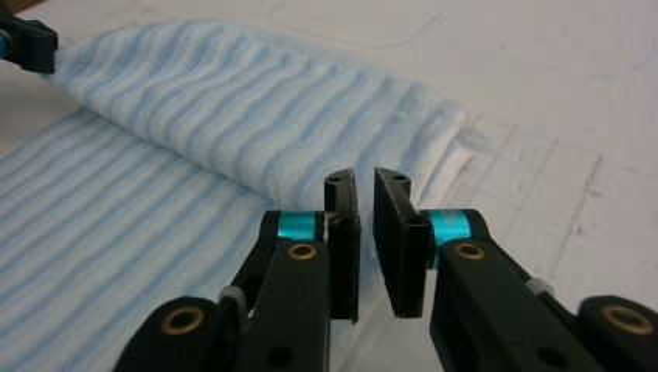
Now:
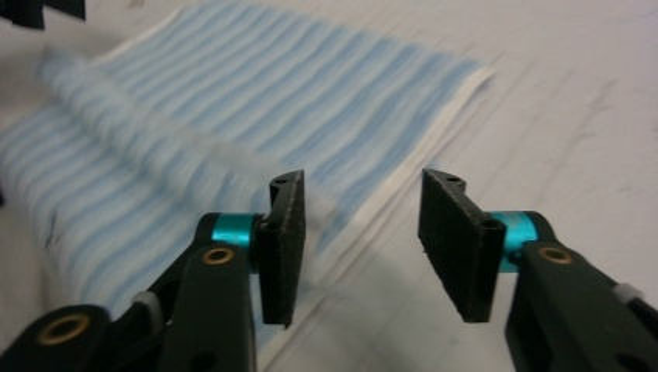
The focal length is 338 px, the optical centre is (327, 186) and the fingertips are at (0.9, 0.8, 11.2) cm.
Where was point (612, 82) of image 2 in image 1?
[601, 159]
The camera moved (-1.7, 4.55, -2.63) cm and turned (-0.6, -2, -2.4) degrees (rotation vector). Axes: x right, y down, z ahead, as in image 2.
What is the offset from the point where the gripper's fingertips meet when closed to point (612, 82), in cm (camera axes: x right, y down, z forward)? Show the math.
Same point in image 1: (601, 159)
Lens distortion: small
Corrected for the turn = (601, 159) rotated by (0.6, 2, 2.4) degrees = (622, 167)
Parallax in y = 167 - 82 = 85 px
Pixels from centre = 167 - 186 = -19 px
Depth = (focal length · move down - pixels from centre · move ahead) / parallax = (338 · 4.55 - (-19) · (-2.63)) / 85 = (1537.9 - 49.97) / 85 = 1487.93 / 85 = 17.5 cm
Right of the camera = (x - centre x) · depth / focal length = (612 - 327) · 17.5 / 338 = 14.8 cm
Down from the camera = (y - centre y) · depth / focal length = (82 - 186) · 17.5 / 338 = -5.4 cm
From the fingertips = (right, down, depth) - fingertips = (14.8, -5.4, 17.5) - (0.9, 0.8, 11.2) = (13.9, -6.2, 6.3) cm
Would closing now pinch that exact spot? no
